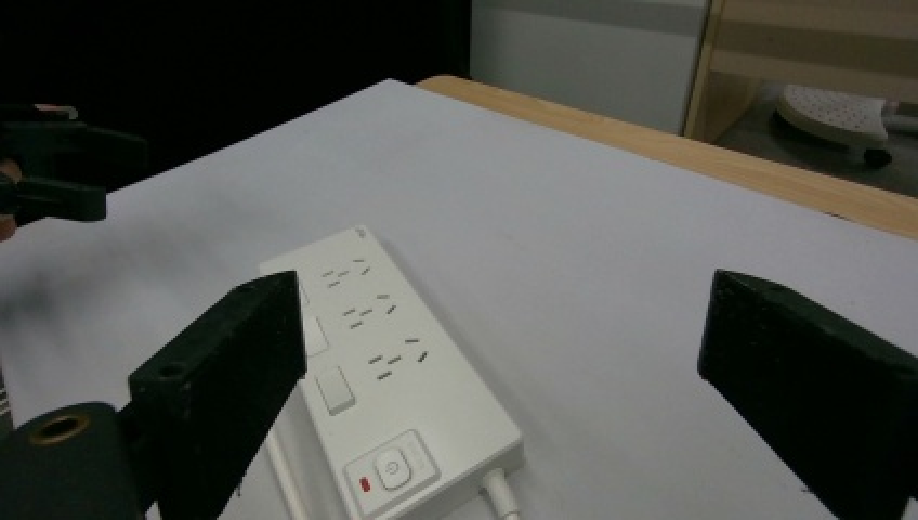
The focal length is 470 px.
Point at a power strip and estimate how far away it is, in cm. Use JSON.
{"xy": [416, 427], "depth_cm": 22.8}
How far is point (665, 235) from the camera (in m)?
0.355
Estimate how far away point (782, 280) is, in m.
0.309
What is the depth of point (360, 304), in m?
0.297
